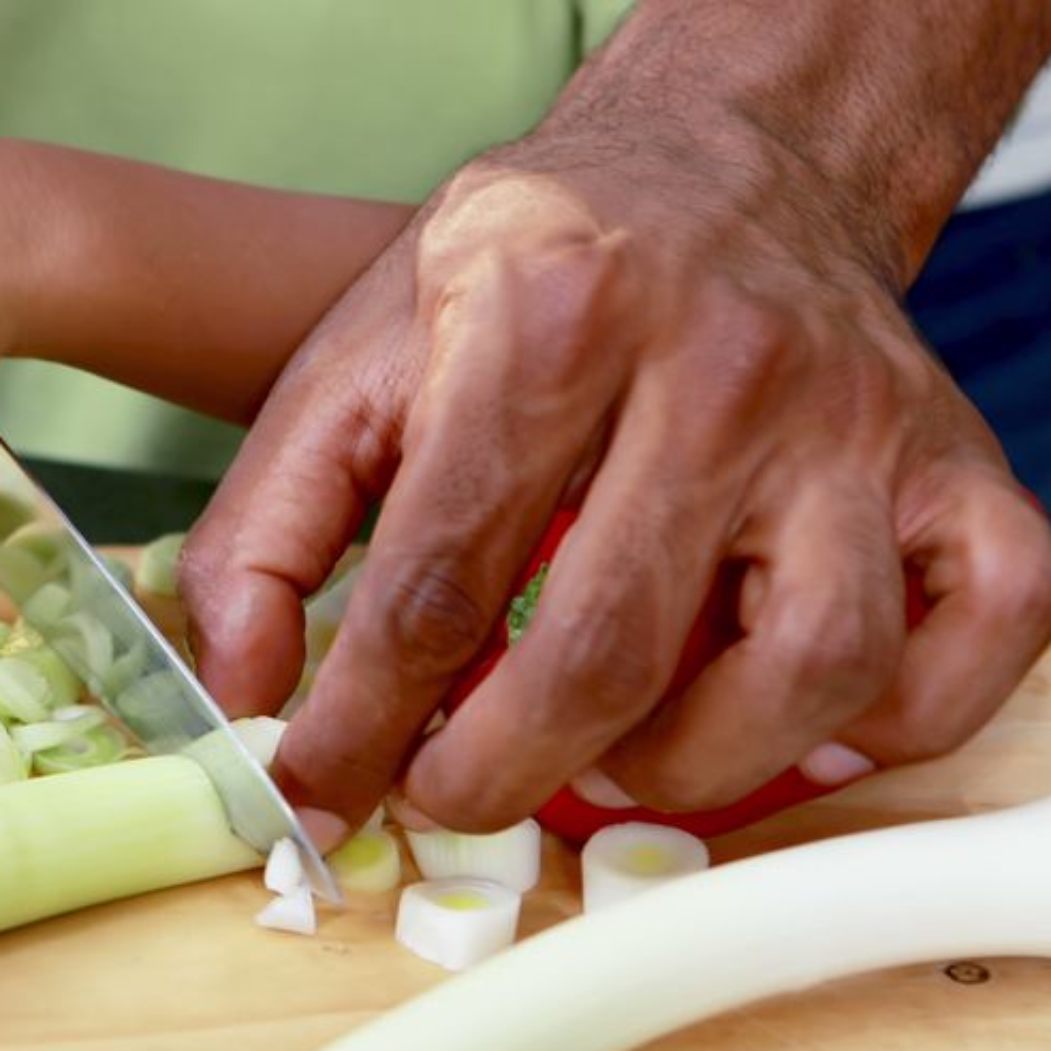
How much is the distance from the kitchen knife at (88, 612) to the red bell pepper at (691, 665)? [centimeters] Use a full sentence.

The distance of the kitchen knife at (88, 612) from the red bell pepper at (691, 665) is about 12.4 cm.

In the actual world, the spot at pixel (208, 242) is how far from the spot at pixel (757, 28)? [centimeters] Use a full sentence.

The distance from the spot at pixel (208, 242) to the spot at pixel (757, 28) is 12.1 cm.

depth from camera for the spot at pixel (208, 242)
[centimeters] Use a full sentence.

The spot at pixel (208, 242) has a depth from the camera of 75.1 cm.

